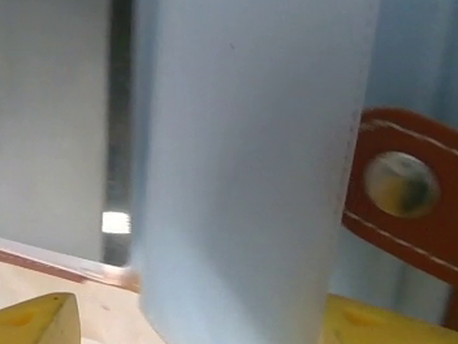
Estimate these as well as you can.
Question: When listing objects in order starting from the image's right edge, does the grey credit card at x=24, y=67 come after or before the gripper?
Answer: after

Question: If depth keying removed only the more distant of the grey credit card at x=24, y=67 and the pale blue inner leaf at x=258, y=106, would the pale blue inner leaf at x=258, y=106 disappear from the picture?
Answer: no

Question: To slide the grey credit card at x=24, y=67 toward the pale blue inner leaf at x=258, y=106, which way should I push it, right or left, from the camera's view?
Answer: right

